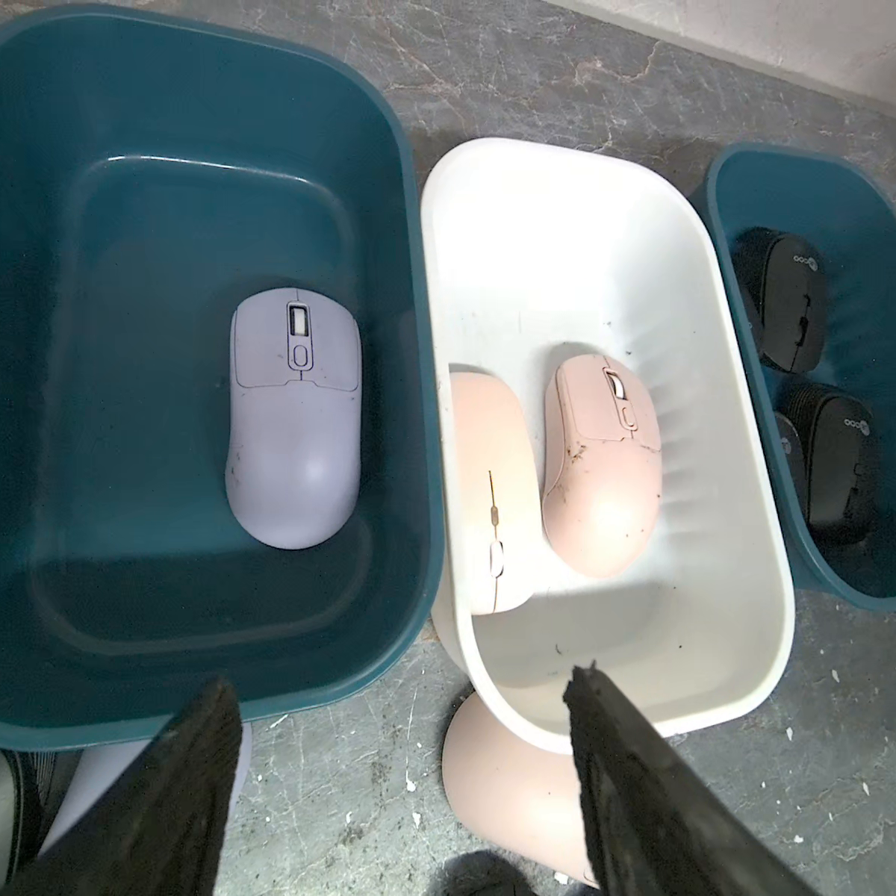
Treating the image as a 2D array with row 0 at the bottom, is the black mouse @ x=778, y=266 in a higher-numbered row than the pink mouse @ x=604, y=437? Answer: yes
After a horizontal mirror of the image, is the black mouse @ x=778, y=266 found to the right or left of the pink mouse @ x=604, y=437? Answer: left
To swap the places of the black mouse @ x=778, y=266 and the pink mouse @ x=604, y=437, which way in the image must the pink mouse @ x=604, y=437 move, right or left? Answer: right
